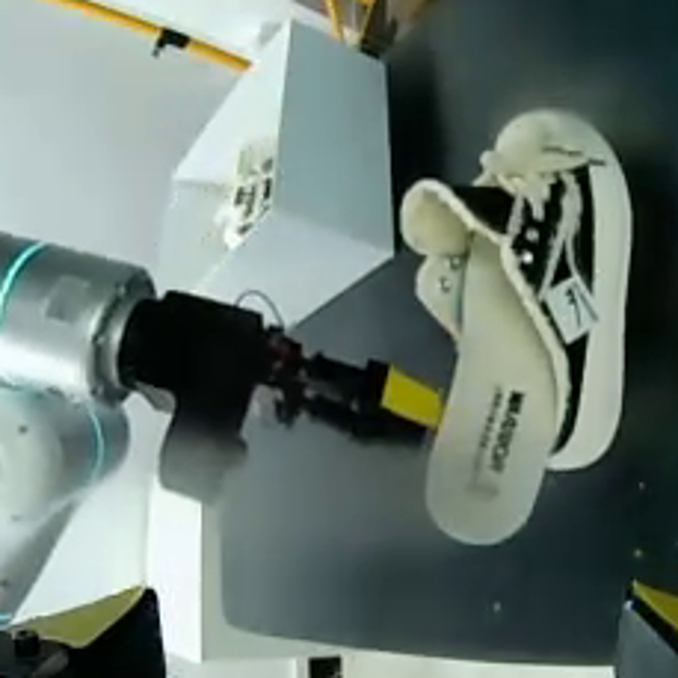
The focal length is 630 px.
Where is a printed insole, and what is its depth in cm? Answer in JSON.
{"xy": [492, 445], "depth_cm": 35.0}
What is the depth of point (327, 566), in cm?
61.4
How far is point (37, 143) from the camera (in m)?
1.550
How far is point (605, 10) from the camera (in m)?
0.439
